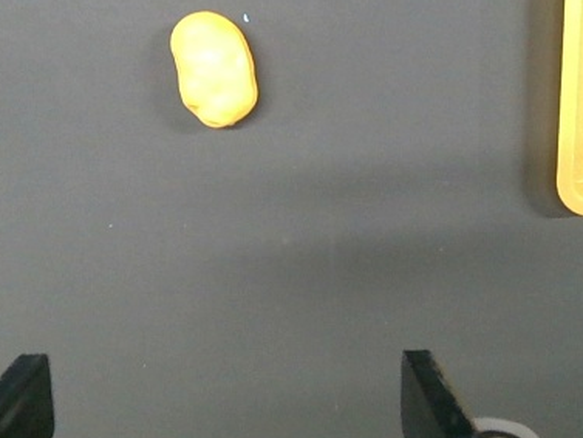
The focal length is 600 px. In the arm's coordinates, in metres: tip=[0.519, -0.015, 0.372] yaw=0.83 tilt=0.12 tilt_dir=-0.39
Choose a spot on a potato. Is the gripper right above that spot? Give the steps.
Potato: at (215, 64)
Going straight down, the gripper lands at: (237, 152)
Error right in the image ≈ -0.014 m
Error up in the image ≈ 0.079 m
Image right, in the arm's axes = (cos(yaw), sin(yaw)) = (cos(0.83), sin(0.83)) = (0.675, 0.738)
Image up, in the arm's axes = (-sin(yaw), cos(yaw)) = (-0.738, 0.675)
Move = error right × image right + error up × image up = -0.014 × (0.675, 0.738) + 0.079 × (-0.738, 0.675) = (-0.068, 0.043) m
New position = tip + move = (0.519, -0.015) + (-0.068, 0.043) = (0.451, 0.028) m
Length of the move = √((-0.068)² + 0.043²) = 0.080 m
Lined up (within 0.02 m)? 0.080 ≥ 0.02, so no
